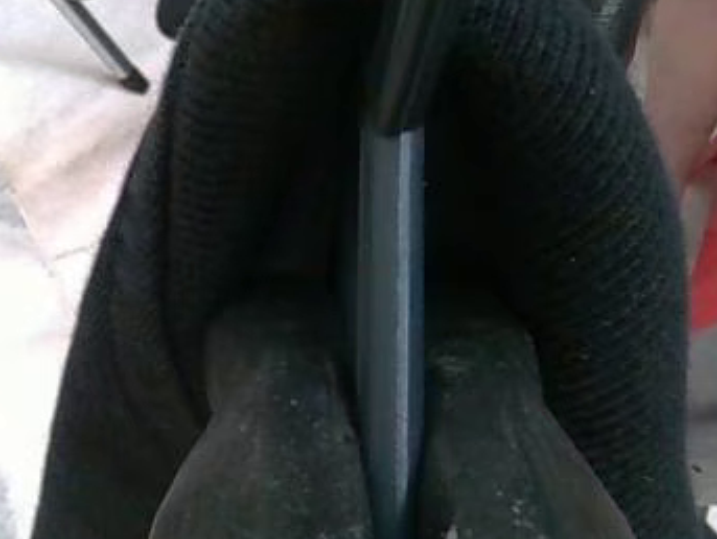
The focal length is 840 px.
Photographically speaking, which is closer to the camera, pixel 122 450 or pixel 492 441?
pixel 492 441

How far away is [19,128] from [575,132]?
108.4 centimetres

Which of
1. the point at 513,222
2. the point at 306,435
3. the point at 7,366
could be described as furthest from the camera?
the point at 7,366

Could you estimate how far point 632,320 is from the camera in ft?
0.287

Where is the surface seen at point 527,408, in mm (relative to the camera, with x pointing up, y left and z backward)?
(-12, -14, -71)

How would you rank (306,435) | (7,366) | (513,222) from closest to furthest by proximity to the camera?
(306,435)
(513,222)
(7,366)

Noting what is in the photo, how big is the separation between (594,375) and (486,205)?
0.071ft

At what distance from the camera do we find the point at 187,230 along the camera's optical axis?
88mm

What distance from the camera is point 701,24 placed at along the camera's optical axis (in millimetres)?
806

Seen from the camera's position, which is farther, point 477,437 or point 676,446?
point 676,446

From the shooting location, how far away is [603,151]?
79 mm

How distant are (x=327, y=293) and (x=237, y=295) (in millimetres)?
10

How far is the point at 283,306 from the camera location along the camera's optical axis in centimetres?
8.5

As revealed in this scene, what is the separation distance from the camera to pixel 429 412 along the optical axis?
6.9cm

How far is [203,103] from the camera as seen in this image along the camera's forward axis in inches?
3.12

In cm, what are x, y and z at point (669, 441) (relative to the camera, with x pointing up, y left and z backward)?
(-1.9, -3.4, -9.6)

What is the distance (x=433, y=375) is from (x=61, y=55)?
1163mm

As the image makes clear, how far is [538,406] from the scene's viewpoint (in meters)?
0.073

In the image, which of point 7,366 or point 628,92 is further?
point 7,366

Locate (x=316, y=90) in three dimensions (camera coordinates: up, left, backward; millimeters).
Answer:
(17, 4, -78)

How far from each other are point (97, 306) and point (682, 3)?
0.817 meters

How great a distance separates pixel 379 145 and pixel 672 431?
0.161 ft

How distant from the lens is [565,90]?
76mm
